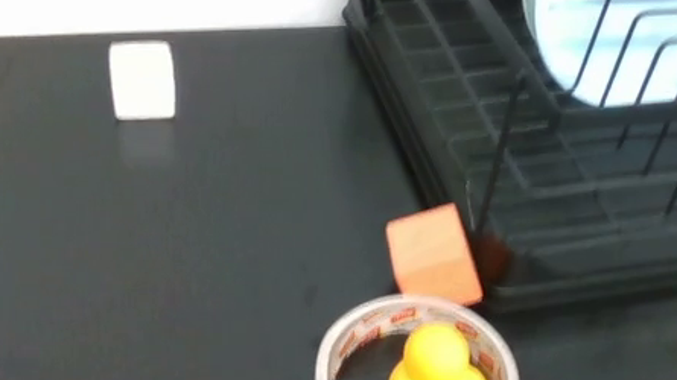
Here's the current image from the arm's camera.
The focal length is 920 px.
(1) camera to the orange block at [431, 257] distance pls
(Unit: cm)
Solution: 47.2
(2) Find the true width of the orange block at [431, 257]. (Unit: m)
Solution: 0.041
